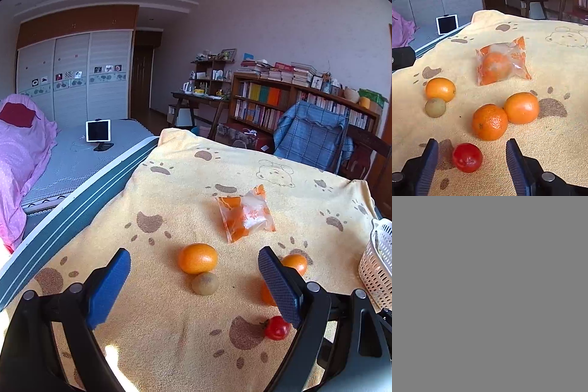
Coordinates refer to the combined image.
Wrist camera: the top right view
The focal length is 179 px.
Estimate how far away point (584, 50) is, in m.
0.301
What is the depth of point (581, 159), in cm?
15.1
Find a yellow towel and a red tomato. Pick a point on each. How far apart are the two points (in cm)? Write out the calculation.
Yellow towel: at (574, 140), depth ≈ 17.0 cm
Red tomato: at (467, 157), depth ≈ 16.2 cm
Offset across the image ≈ 11.8 cm
Depth offset = 17.0 - 16.2 = 0.8 cm
Distance = √(offset across the image² + depth offset²) = √(11.8² + 0.8²) = 11.8 cm
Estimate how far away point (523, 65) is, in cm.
25.7
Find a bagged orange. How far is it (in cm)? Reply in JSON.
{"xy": [498, 65], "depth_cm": 26.1}
